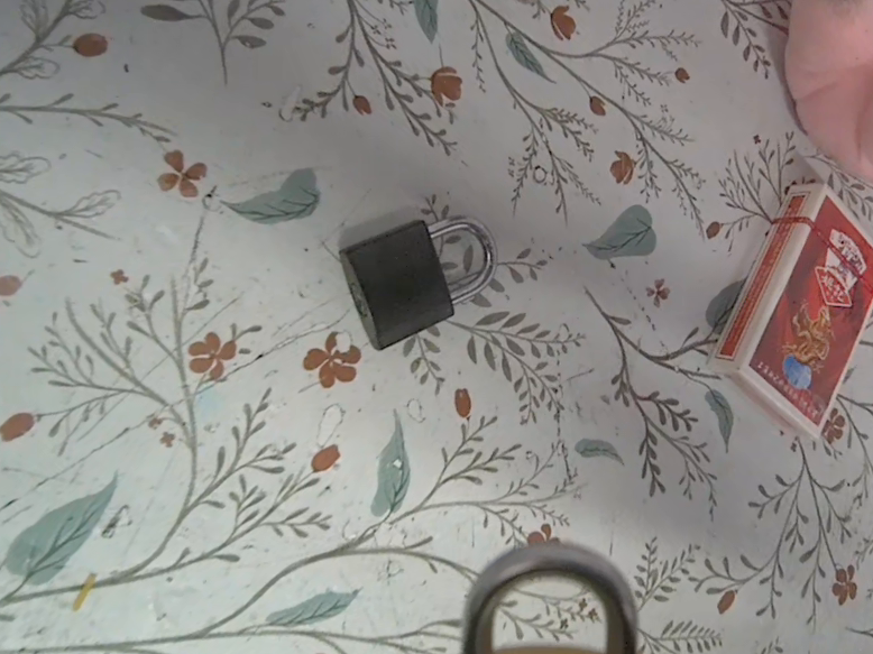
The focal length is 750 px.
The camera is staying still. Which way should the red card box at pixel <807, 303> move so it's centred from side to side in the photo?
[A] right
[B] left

[B] left

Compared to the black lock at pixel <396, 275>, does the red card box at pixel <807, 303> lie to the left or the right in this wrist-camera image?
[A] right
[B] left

[A] right

